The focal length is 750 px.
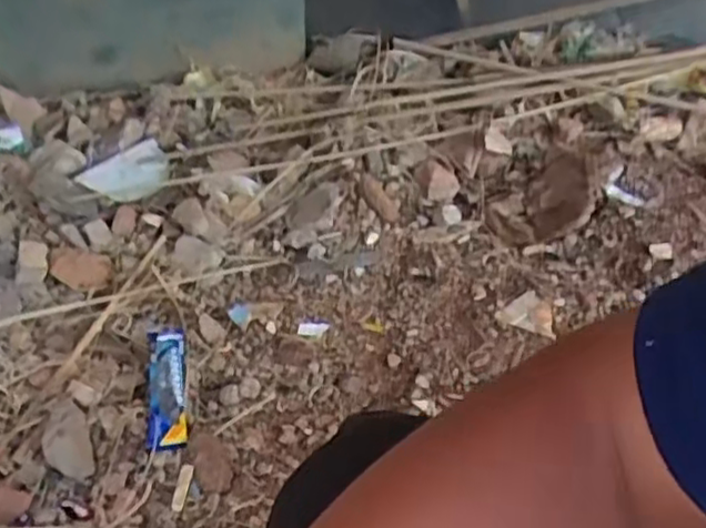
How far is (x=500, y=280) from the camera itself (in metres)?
1.082

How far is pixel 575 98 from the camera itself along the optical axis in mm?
1347

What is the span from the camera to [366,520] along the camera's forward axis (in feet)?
1.005

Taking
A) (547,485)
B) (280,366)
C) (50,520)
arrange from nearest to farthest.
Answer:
1. (547,485)
2. (50,520)
3. (280,366)

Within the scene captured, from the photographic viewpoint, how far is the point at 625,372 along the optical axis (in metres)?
0.293

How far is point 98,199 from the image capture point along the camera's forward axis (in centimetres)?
130.0

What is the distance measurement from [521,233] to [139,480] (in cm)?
64.2

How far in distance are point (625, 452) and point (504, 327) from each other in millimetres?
721

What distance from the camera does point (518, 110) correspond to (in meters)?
1.347

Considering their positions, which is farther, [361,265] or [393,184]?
[393,184]

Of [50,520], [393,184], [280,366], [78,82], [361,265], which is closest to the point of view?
[50,520]

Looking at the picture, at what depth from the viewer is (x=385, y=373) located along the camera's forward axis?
99.0 cm

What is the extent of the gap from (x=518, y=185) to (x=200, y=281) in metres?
0.528

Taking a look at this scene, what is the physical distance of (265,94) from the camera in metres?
1.530

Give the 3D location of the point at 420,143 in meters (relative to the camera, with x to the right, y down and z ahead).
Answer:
(0.116, -0.208, 1.290)

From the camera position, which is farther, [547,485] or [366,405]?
[366,405]

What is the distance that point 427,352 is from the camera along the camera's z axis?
3.290ft

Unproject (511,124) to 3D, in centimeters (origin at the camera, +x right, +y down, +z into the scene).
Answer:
(27.9, -24.6, 131.7)

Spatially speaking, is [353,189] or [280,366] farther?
[353,189]

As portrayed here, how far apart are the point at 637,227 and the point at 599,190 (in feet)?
0.265

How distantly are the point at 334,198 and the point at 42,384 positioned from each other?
532 mm

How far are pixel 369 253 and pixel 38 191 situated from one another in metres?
0.599

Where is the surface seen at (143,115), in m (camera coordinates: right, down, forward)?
(-0.438, -0.310, 1.563)
